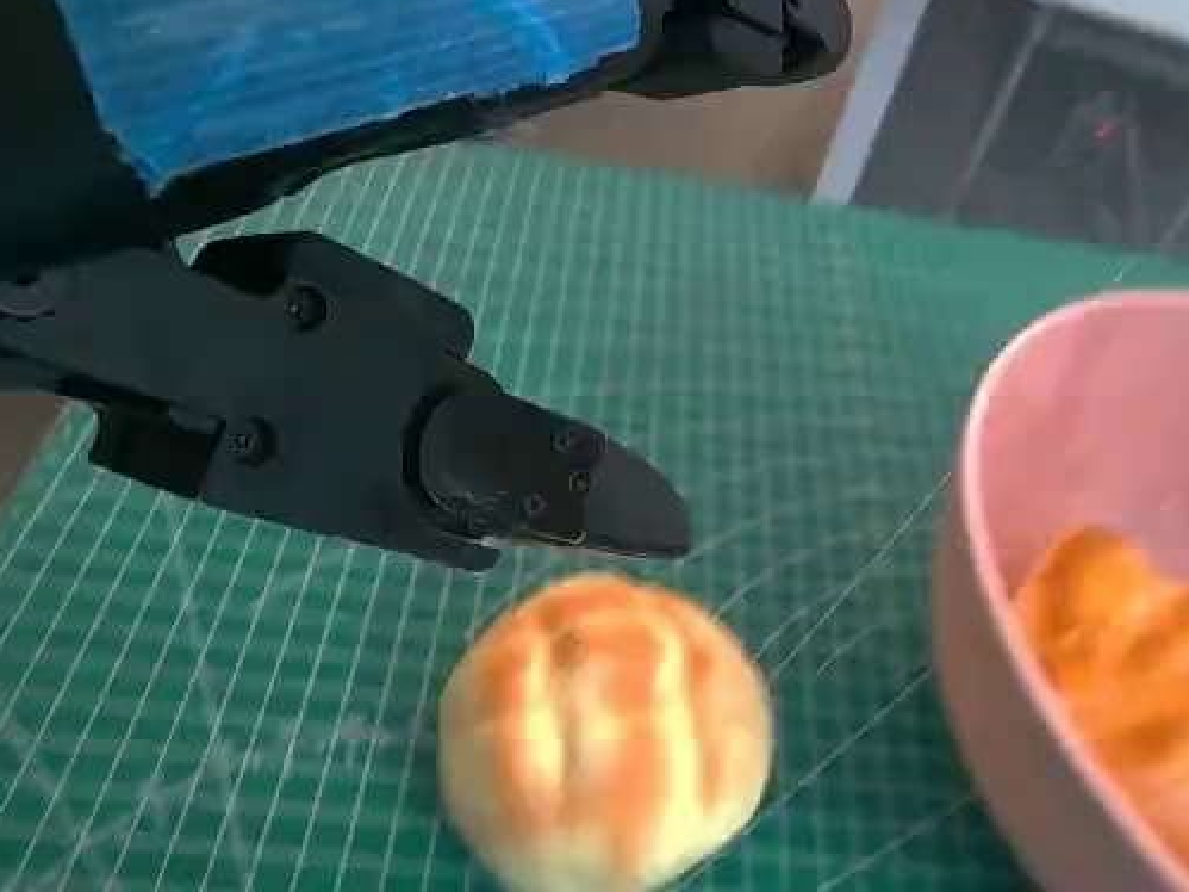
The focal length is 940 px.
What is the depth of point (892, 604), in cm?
29.3
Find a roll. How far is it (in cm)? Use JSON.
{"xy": [608, 726], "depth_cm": 20.7}
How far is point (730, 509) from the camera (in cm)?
30.8
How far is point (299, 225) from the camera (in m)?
0.366
